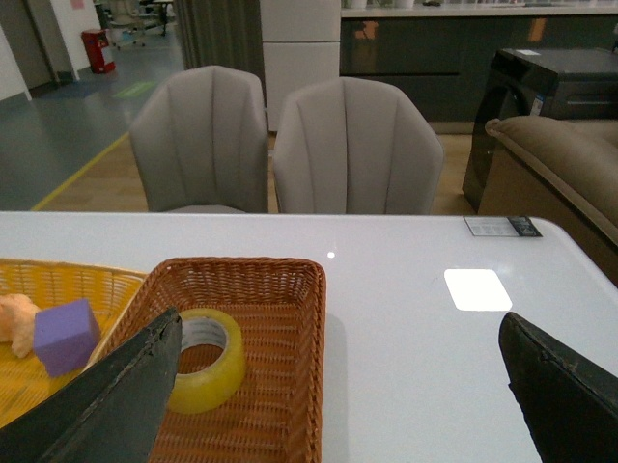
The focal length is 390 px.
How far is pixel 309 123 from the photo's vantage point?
99.5 cm

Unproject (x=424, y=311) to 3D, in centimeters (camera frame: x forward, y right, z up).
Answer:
(57.5, 17.2, -11.2)

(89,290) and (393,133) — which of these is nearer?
(89,290)

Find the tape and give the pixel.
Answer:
(205, 359)

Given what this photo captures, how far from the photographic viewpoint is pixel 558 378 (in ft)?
0.256

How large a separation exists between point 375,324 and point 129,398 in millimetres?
492

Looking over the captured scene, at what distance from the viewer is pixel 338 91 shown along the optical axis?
99.8 centimetres

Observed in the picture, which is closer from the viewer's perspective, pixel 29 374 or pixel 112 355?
pixel 112 355

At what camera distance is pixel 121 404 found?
7.3cm

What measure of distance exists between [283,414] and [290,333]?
112 mm

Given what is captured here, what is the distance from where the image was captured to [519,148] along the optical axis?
1396 mm

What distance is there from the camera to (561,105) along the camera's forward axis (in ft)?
4.982

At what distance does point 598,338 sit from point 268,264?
47.6 centimetres

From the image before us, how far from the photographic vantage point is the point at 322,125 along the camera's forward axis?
3.283 feet

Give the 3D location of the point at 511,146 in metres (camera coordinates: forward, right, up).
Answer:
(1.449, 0.766, 0.342)

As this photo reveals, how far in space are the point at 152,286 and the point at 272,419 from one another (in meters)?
0.236

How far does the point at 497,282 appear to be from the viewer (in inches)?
25.28

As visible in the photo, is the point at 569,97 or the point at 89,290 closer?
the point at 89,290
